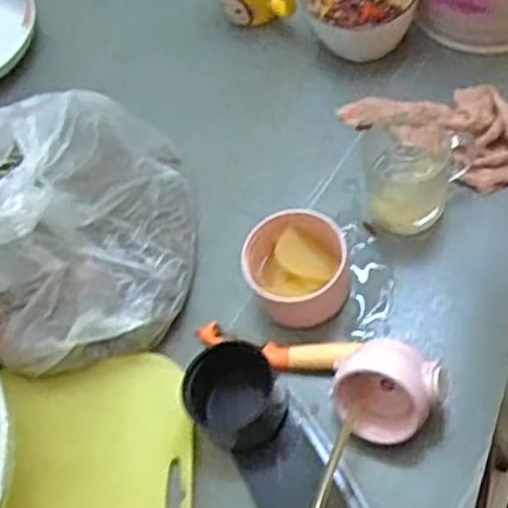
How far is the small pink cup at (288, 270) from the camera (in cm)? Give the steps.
Edge pixels: (295, 209), (295, 330)
Real size ≈ 10.0 cm
Size in pixels = 330 − 209 = 121 px
Focal length ≈ 720 px
Distance = focal length × real size / size in pixels = 720 × 10.0 / 121 = 59.5 cm
